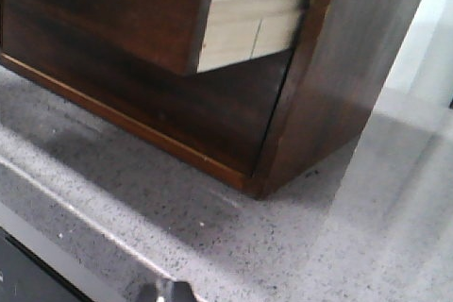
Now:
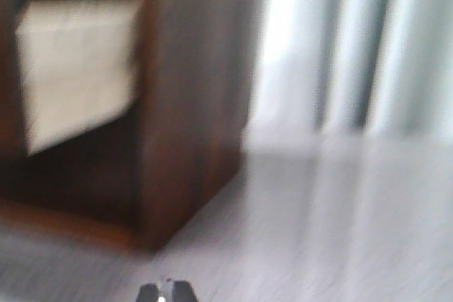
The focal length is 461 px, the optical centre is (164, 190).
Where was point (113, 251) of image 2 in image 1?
[225, 182]
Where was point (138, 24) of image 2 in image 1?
out of view
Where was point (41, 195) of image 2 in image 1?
[169, 109]
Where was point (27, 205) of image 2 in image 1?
[153, 115]
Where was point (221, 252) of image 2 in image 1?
[330, 213]
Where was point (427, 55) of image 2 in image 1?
out of view
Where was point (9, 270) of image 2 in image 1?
[126, 172]
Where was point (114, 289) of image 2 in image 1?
[222, 219]
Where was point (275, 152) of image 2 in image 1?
[401, 122]
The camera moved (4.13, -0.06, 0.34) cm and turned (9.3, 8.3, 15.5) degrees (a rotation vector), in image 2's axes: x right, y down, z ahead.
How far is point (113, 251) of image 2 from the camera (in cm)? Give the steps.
Match in image 1: (225, 182)
Lens distortion: small
With the camera's turn undone = (225, 182) rotated by (-9.3, -8.3, -15.5) degrees = (165, 249)
Shift in x = 165 − 113 = 52 px
Pixels from centre = 165 − 164 = 1 px
Depth = (focal length × move right − pixels from centre × move ahead) / shift = (461 × 4.13 − 1 × 0.34) / 52 = (1903.93 − 0.34) / 52 = 1903.59 / 52 = 36.6 cm
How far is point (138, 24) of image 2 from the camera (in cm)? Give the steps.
Match in image 1: out of view, so can't triangulate
Depth ≈ 31.7 cm
